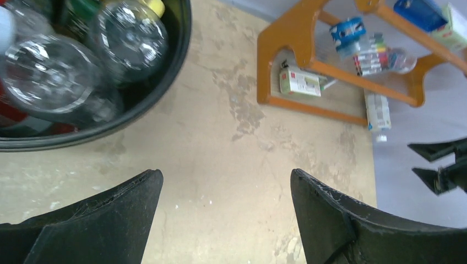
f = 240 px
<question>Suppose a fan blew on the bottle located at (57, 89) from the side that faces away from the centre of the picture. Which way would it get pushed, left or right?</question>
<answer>right</answer>
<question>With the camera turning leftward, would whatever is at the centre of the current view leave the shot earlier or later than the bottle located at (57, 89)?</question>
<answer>earlier</answer>
